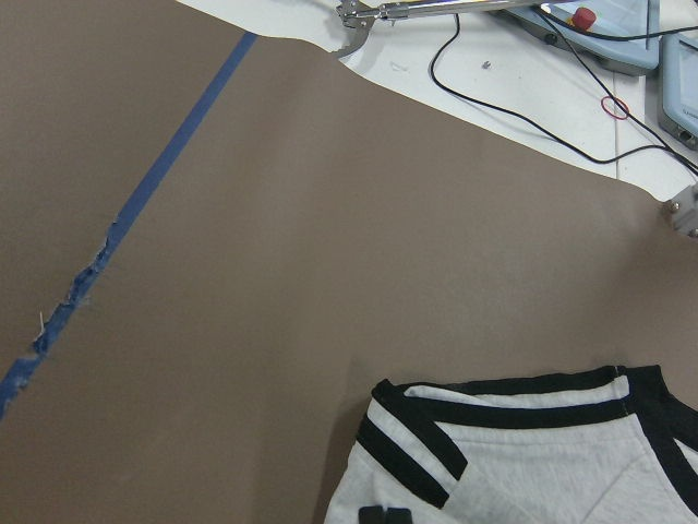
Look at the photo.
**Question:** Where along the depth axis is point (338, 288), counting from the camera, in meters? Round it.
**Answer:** Point (338, 288) is at a depth of 0.31 meters.

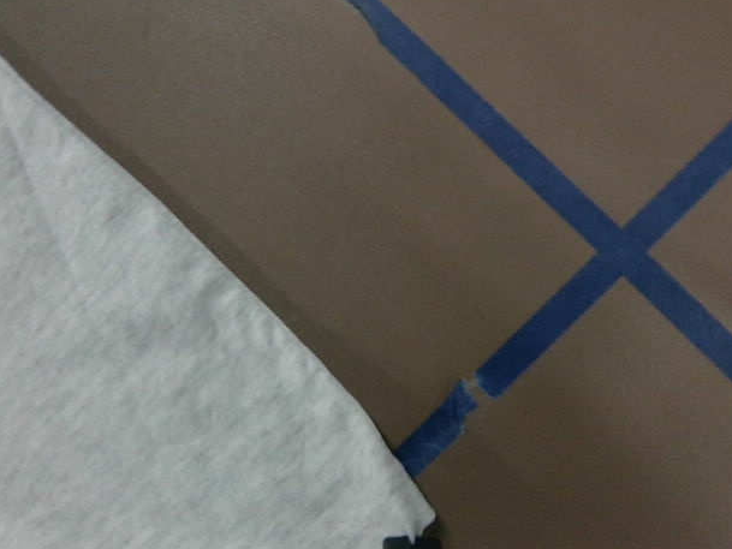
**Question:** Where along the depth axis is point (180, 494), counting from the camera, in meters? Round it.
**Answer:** Point (180, 494) is at a depth of 0.17 meters.

